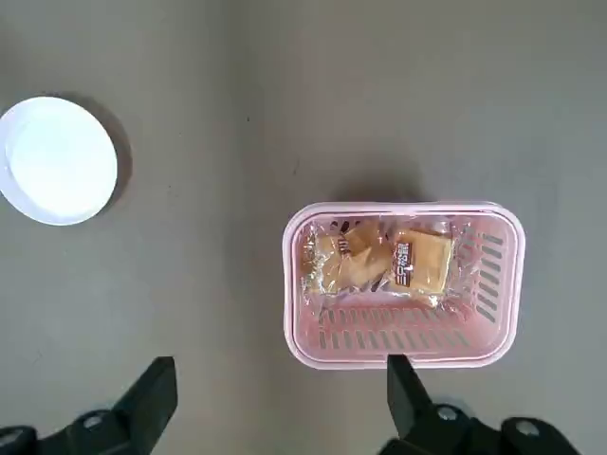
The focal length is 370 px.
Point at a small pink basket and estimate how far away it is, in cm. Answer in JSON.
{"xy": [355, 336], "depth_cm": 49.6}
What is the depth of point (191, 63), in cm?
52.5
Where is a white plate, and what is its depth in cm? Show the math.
Location: (58, 160)
Endpoints: (58, 99), (58, 225)
Size in pixels = 225 - 99 = 126 px
Real size ~ 18.4 cm
Depth = focal length * real size / size in pixels = 370 * 18.4 / 126 = 54.0 cm
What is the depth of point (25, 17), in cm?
51.6
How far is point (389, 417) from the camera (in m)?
0.620
